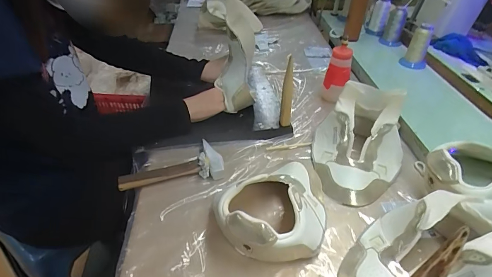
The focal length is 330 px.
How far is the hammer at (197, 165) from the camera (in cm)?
60.2
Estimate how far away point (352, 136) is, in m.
0.545
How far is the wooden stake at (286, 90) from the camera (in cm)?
65.7
